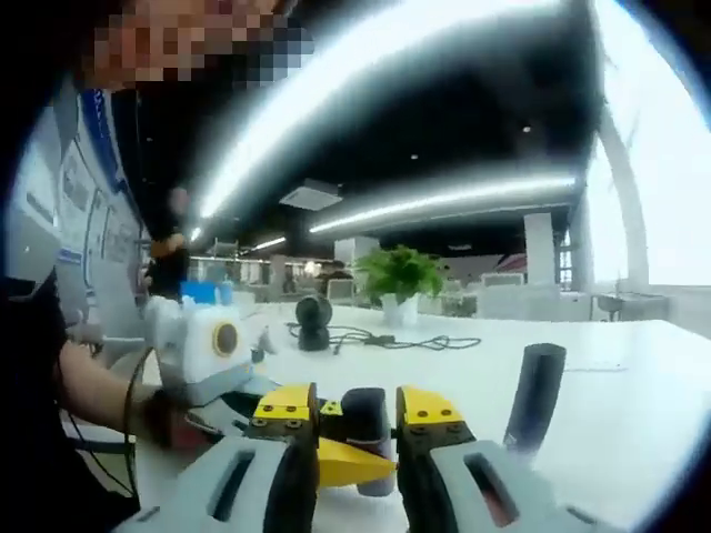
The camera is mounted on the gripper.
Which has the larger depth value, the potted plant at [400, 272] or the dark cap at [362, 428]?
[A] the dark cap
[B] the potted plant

B

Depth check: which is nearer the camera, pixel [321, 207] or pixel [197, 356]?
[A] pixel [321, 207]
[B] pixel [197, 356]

B

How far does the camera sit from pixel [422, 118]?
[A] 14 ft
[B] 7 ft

B

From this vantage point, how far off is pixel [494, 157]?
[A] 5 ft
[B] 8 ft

B

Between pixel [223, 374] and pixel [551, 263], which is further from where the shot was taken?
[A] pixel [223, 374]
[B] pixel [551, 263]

B

